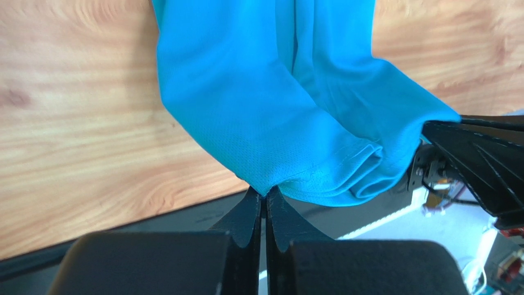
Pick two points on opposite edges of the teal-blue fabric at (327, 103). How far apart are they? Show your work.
Physical size ≈ 19.8 cm
Edge pixels: (163, 103), (443, 103)
Size in pixels = 443 − 163 = 280 px
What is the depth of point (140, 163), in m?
0.219
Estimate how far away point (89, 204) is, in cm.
21.1
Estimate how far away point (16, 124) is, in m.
0.173
